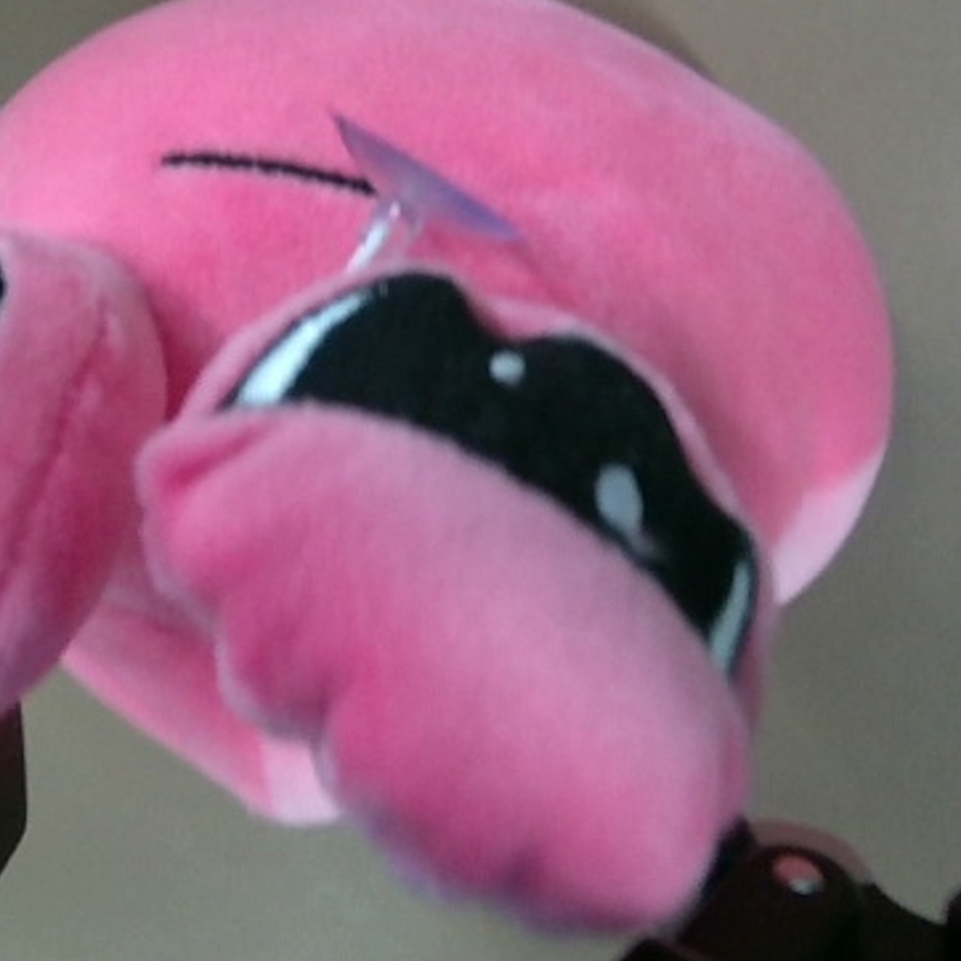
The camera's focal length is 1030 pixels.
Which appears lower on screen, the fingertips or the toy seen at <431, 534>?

the fingertips

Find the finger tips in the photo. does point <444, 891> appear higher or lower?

lower

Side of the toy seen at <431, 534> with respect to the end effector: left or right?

right

